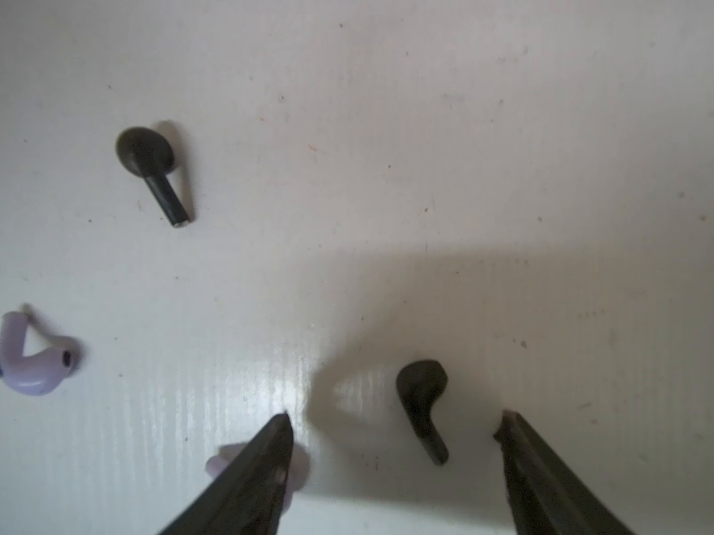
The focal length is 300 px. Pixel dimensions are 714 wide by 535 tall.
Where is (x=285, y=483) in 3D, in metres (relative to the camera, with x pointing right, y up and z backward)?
(-0.021, -0.061, -0.097)

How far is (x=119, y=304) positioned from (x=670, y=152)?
0.625ft

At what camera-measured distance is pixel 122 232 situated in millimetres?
120

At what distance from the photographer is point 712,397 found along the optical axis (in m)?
0.080

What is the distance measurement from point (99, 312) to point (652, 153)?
19.4 centimetres

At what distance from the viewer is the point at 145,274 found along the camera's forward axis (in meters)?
0.119

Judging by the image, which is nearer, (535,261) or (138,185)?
(535,261)

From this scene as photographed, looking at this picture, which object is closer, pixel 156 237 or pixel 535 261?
pixel 535 261

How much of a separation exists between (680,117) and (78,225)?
0.205 m

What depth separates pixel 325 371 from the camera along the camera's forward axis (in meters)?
0.108

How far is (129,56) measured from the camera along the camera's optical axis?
11.6 cm

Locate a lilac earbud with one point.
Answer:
[33, 359]

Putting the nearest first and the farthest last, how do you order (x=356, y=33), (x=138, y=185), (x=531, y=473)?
(x=531, y=473) → (x=356, y=33) → (x=138, y=185)

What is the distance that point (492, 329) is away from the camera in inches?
3.71

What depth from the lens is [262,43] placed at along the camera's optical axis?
10.5 cm

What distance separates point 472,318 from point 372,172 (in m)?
0.056

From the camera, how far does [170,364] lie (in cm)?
11.9

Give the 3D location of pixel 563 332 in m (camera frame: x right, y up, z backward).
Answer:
(0.066, -0.020, -0.089)
